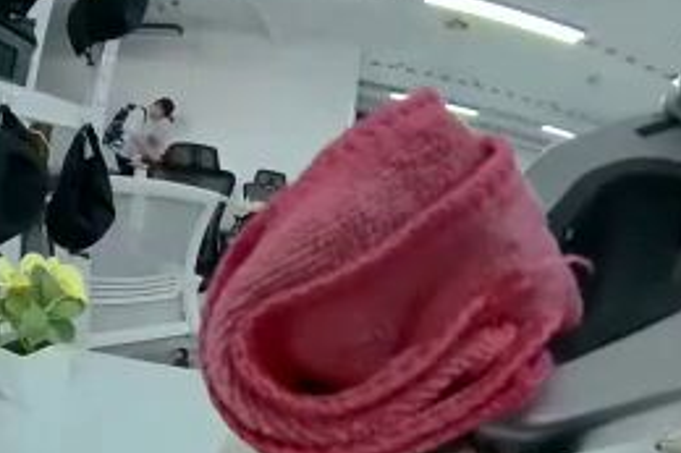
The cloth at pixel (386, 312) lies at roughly 0.082 metres from the camera.
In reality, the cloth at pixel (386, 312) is 0.083 metres wide.
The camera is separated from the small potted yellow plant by 0.311 metres.
